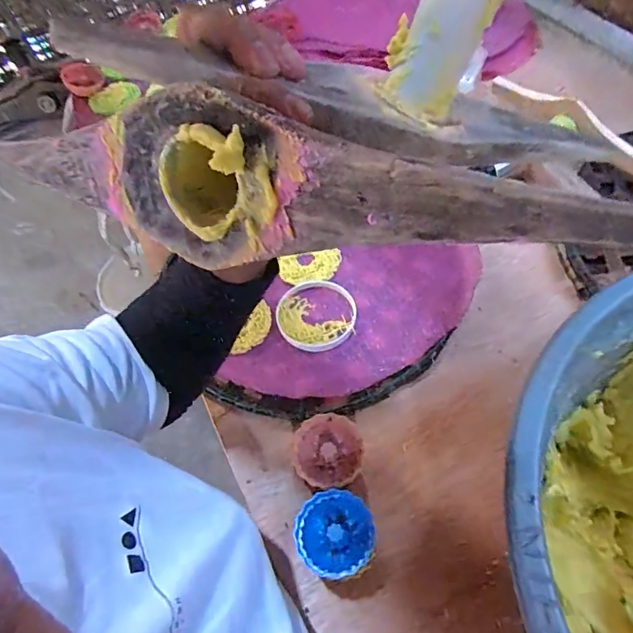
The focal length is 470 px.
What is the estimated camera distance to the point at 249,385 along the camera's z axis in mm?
495

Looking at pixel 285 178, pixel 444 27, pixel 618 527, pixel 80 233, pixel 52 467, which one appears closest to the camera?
pixel 285 178

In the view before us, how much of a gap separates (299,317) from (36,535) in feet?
1.12

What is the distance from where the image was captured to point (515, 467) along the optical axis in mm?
275

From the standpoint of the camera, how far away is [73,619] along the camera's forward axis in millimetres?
223

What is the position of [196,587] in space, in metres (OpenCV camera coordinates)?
(-0.070, 0.159, 0.278)

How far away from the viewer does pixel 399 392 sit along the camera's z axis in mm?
480

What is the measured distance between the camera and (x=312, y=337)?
519 mm

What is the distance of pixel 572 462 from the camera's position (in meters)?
0.41

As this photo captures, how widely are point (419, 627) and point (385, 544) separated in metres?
0.07

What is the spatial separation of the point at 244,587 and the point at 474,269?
0.39 metres

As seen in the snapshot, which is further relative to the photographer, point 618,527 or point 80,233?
point 80,233

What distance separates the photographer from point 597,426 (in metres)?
0.39

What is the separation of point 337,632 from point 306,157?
1.242 ft

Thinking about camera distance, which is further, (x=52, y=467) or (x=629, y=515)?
(x=629, y=515)

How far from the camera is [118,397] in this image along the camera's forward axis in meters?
0.35

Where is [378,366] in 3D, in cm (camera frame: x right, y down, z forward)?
(6.4, 5.2, 49.1)

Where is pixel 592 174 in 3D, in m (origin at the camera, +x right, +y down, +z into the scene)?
(0.327, -0.169, 0.564)

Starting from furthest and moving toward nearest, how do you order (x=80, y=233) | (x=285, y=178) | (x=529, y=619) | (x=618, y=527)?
(x=80, y=233) → (x=618, y=527) → (x=529, y=619) → (x=285, y=178)

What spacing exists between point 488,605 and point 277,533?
18.3 centimetres

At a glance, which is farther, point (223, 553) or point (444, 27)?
point (223, 553)

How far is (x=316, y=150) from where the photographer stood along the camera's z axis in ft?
0.54

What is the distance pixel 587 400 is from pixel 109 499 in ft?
1.23
